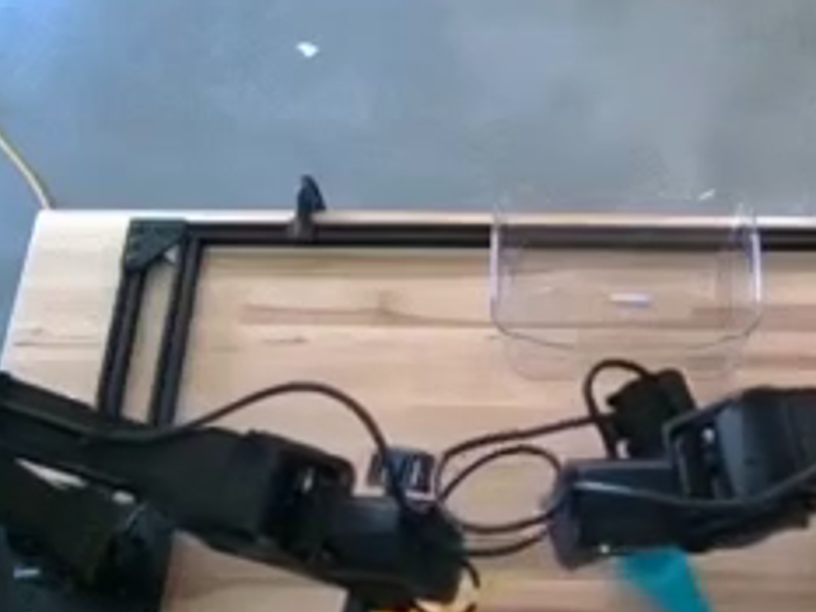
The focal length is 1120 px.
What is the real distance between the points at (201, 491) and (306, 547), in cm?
7.6
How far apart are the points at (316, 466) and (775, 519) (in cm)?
31.5
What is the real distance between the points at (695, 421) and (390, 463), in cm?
30.8
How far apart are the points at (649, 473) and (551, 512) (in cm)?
12.6
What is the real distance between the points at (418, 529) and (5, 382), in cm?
26.6
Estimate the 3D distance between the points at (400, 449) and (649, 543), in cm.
28.3
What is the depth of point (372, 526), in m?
0.721
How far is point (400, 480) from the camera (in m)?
0.869
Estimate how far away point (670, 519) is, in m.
0.660
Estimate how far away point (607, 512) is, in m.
0.648
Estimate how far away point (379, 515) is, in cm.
72.1
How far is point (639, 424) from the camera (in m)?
0.749
